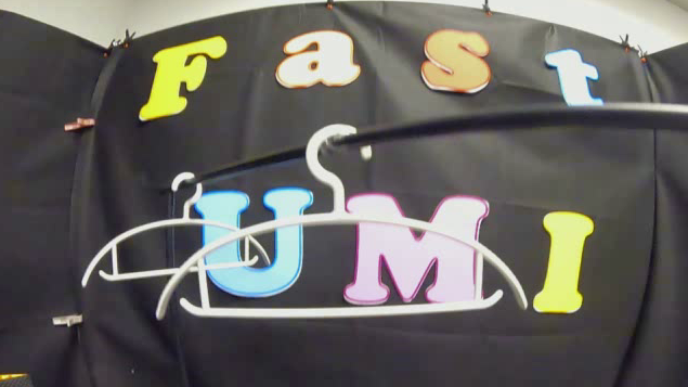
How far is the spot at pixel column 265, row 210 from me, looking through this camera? approximately 89.0 cm
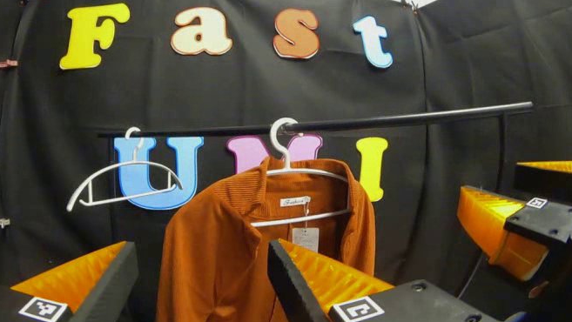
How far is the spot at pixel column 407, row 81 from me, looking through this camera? approximately 121.8 cm
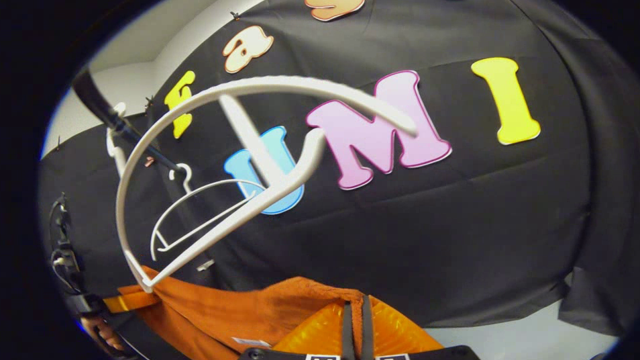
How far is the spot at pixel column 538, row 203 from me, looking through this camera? approximately 42.4 cm
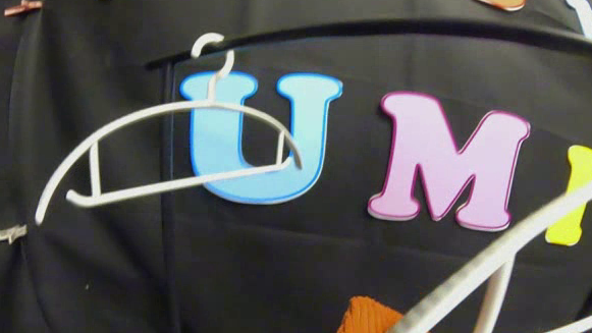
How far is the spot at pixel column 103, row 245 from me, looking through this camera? approximately 69.2 cm
